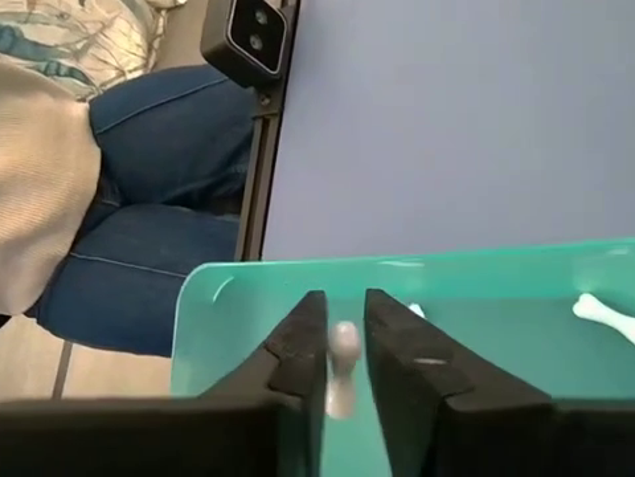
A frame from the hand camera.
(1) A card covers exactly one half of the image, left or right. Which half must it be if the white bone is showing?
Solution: Left
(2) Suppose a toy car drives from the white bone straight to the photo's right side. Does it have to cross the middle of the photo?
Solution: No
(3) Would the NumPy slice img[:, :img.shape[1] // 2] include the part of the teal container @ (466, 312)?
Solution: No
